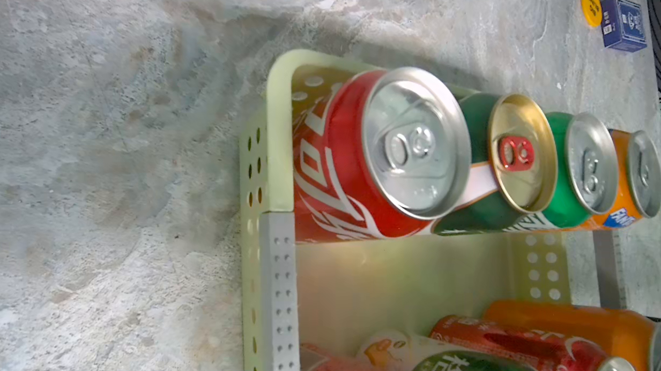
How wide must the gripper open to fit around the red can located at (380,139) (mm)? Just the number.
71
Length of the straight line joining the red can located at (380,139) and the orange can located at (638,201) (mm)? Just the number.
206
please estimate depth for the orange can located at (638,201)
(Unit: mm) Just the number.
226
